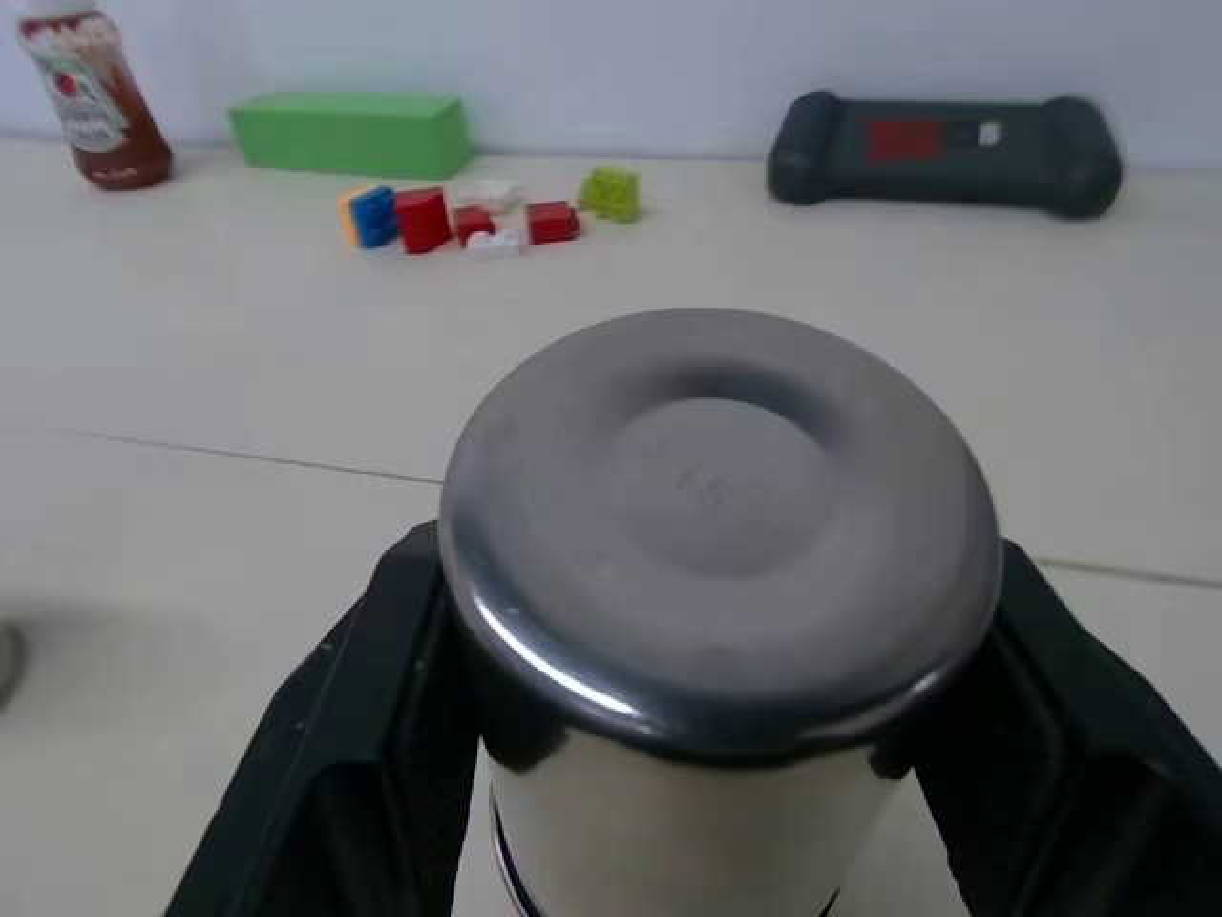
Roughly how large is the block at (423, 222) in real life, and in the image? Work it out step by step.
Actual size ≈ 3.5 cm
Edges: (418, 190), (429, 251)
Size in the image = √((429 − 418)² + (251 − 190)²) = 62 px
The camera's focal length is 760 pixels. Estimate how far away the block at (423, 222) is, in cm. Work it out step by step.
Depth = focal length × actual size / size in the image = 760 × 3.5 / 62 = 42.9 cm
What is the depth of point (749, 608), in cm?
5.8
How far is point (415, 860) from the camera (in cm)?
6.3
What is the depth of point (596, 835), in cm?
6.9
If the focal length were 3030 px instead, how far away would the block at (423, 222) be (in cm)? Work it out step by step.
Depth = focal length × actual size / size in the image = 3030 × 3.5 / 62 = 171.0 cm
